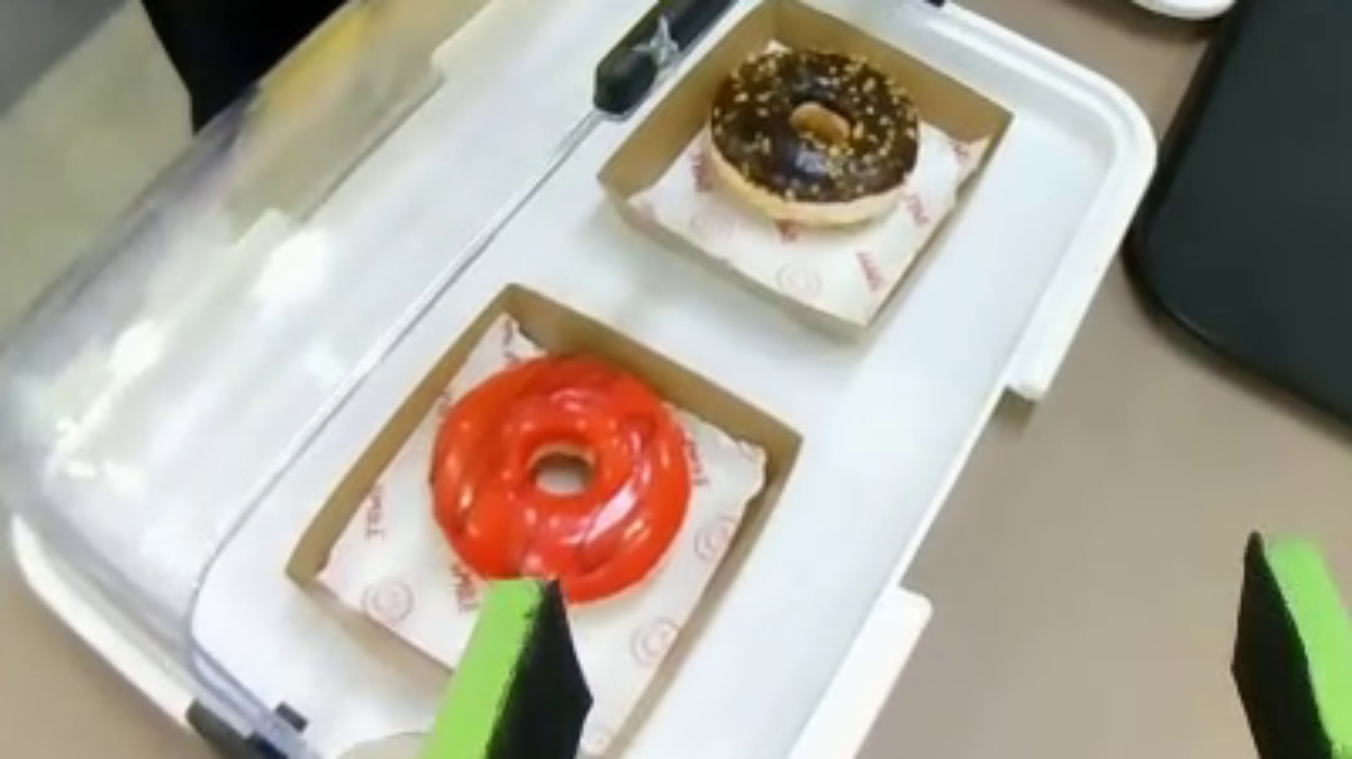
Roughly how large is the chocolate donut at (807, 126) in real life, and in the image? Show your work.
Physical size ≈ 9.0 cm
Edges: (708, 127), (916, 148)
Apparent size = √((916 - 708)² + (148 - 127)²) = 209 px
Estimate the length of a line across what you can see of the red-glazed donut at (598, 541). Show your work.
Physical size ≈ 8.9 cm
Edges: (433, 480), (689, 480)
Apparent size = 689 - 433 = 256 px
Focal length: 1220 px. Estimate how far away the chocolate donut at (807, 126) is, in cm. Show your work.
Distance from the camera = focal length × physical size / apparent size = 1220 × 9.0 / 209 = 52.5 cm
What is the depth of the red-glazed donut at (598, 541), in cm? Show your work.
Distance from the camera = focal length × physical size / apparent size = 1220 × 8.9 / 256 = 42.4 cm
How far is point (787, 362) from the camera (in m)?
0.486
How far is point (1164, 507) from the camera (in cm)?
47.5
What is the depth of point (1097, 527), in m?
0.465
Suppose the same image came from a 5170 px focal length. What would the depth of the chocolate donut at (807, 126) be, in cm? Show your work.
Distance from the camera = focal length × physical size / apparent size = 5170 × 9.0 / 209 = 222.6 cm
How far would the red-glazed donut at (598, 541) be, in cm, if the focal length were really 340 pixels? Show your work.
Distance from the camera = focal length × physical size / apparent size = 340 × 8.9 / 256 = 11.8 cm
